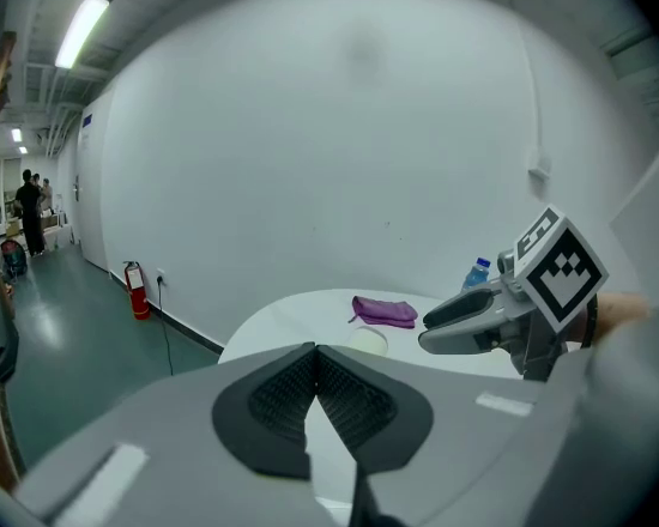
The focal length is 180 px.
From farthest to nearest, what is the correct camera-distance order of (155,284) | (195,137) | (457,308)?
(155,284)
(195,137)
(457,308)

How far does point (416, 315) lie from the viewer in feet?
1.463

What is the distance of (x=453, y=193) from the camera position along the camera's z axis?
0.528 m

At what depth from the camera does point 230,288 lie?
2.722 feet

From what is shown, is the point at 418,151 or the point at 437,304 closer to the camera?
the point at 418,151

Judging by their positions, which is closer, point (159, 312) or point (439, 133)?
point (439, 133)

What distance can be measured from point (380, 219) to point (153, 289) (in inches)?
63.91

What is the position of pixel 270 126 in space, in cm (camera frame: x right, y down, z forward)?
(-22.2, -53.2, 56.9)

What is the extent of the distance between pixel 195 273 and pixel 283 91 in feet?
3.261

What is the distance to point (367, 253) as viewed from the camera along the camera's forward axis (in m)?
0.646

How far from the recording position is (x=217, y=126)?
1.965ft

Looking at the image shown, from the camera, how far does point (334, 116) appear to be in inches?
20.57

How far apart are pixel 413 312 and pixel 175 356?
147.6 cm

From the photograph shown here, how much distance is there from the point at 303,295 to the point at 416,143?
60.5 centimetres

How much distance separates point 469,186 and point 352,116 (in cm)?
46.2

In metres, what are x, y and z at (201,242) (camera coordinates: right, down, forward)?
(-0.649, -0.104, 0.791)

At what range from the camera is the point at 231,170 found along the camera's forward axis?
2.132 feet

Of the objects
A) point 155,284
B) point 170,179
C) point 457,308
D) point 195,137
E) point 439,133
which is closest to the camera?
point 457,308

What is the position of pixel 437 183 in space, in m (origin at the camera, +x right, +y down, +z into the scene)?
(0.366, -0.262, 0.530)

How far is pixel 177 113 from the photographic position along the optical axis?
23.65 inches

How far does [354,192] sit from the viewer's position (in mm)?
592

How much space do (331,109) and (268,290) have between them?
769 mm

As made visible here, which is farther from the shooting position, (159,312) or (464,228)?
(159,312)
